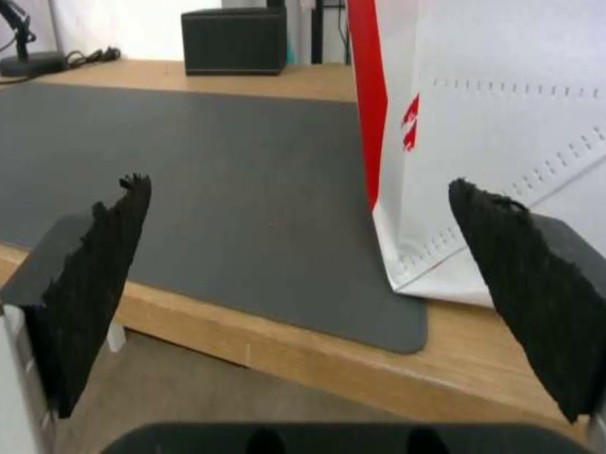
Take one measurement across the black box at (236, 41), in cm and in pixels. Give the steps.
Real size ≈ 21.3 cm
Endpoints: (183, 42), (287, 41)
Size in the image = sqrt((287 - 183)^2 + (42 - 41)^2) = 104 px
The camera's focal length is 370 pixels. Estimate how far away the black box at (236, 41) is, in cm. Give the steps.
Distance = focal length * real size / size in the image = 370 * 21.3 / 104 = 75.8 cm
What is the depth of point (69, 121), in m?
0.567
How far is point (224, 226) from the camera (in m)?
0.329
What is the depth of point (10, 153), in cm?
48.2
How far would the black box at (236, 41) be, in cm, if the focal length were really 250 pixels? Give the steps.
Distance = focal length * real size / size in the image = 250 * 21.3 / 104 = 51.2 cm
